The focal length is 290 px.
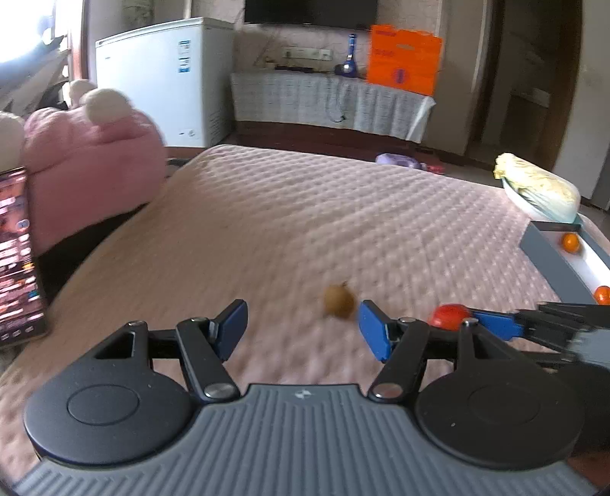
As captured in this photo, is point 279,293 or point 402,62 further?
point 402,62

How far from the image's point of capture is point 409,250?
0.30m

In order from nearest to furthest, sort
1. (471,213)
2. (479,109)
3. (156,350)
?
1. (156,350)
2. (471,213)
3. (479,109)

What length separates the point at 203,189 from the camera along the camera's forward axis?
1.193 ft

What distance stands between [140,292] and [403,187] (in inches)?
14.95

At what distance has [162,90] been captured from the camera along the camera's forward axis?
1373mm

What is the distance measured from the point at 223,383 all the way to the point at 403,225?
0.31 m

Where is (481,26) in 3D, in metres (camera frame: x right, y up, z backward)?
(1.285, 1.540, -1.309)

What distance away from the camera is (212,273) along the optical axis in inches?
9.56

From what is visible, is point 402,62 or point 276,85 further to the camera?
point 276,85

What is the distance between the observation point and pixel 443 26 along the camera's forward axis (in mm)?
1397

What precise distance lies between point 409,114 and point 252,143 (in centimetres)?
100.3

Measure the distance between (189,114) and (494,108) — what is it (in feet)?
10.66

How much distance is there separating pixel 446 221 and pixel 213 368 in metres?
0.36

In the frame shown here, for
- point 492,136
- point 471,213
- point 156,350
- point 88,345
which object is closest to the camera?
point 156,350

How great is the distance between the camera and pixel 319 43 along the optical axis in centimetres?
166.3

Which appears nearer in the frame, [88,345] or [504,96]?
[88,345]

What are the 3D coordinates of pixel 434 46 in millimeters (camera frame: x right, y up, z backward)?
(725, 1071, -1194)

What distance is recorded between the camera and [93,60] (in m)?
1.26

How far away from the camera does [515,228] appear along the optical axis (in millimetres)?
360

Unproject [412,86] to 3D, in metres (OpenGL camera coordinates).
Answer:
(0.633, 0.894, -1.409)

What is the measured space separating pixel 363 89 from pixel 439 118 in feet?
2.46

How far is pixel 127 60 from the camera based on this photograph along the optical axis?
1236mm
